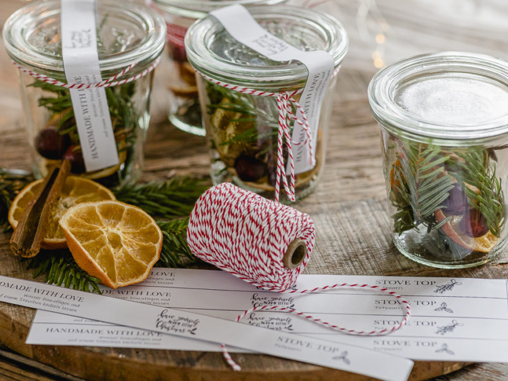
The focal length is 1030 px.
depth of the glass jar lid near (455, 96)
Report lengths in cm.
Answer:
I'd say 51.1 cm.
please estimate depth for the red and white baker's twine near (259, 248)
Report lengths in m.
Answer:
About 0.493 m.
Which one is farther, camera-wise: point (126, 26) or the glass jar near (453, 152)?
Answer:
Point (126, 26) is the farther one.
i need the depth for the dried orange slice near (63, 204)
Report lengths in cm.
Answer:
Approximately 55.4 cm.
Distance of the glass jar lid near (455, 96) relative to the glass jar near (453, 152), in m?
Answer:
0.036 m
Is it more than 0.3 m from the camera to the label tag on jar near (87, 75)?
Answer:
Yes.
